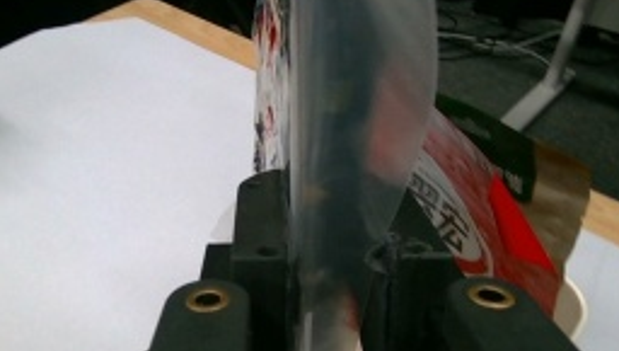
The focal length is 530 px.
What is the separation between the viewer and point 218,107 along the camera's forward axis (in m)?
0.563

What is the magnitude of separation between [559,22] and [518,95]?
517 millimetres

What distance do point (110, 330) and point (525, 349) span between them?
1.169 feet

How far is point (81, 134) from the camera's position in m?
0.522

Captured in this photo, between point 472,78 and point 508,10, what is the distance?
474 mm

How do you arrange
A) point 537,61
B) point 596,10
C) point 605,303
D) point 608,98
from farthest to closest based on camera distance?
point 537,61 → point 608,98 → point 596,10 → point 605,303

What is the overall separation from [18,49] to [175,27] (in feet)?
0.674

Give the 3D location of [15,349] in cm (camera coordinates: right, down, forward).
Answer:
(-20.5, 12.1, 34.9)

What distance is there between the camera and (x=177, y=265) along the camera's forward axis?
0.408 meters

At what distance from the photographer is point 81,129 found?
1.728 ft

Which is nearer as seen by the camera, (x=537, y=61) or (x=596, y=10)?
(x=596, y=10)

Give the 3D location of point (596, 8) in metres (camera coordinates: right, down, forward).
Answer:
(0.829, -0.485, 1.580)

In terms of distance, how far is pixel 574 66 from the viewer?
6.333 feet

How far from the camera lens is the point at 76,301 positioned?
14.97 inches

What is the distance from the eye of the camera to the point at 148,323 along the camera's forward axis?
36.9 centimetres

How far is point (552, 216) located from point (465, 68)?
5.688 feet

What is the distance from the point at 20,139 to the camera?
0.512m

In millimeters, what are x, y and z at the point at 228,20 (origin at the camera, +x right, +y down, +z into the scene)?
(-273, -517, 1741)

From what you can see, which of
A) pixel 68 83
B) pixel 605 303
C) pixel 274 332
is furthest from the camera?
pixel 68 83

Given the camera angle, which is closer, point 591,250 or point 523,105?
point 591,250

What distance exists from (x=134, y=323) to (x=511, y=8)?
6.969 ft

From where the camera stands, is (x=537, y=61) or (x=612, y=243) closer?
(x=612, y=243)

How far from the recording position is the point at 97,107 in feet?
1.821
